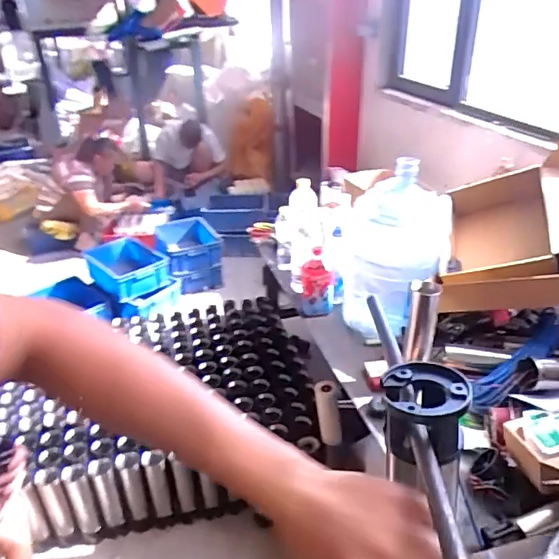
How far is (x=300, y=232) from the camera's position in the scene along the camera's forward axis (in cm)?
189.1

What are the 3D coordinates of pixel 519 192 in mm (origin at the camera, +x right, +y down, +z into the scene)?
(707, -257, 1516)

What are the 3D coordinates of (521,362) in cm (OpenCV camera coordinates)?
(55.6, 19.2, 118.1)

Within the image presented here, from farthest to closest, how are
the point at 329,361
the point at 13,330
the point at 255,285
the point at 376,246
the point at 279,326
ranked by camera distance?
the point at 255,285 → the point at 279,326 → the point at 376,246 → the point at 329,361 → the point at 13,330

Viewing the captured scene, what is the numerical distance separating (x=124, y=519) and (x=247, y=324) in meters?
0.848

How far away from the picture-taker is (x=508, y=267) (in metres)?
1.308

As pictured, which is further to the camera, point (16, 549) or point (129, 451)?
point (129, 451)

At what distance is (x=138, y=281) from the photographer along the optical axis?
273.5cm

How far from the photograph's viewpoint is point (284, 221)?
6.295 ft

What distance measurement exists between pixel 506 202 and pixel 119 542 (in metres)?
1.613

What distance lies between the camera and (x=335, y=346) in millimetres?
1491

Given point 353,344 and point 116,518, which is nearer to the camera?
point 353,344

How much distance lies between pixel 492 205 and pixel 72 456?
4.956 ft

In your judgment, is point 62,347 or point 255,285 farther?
point 255,285

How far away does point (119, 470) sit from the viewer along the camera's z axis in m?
1.558

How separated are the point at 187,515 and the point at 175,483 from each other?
113 millimetres

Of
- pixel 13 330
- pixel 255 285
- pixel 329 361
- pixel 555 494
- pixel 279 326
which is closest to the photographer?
pixel 13 330

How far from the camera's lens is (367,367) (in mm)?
1388

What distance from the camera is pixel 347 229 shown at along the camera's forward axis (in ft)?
5.308

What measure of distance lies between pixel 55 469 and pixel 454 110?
2317 millimetres

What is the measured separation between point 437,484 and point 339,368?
3.394ft

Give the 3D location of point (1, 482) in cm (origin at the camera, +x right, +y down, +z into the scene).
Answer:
(-52.7, 38.5, 97.6)

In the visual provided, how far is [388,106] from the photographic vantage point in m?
2.759
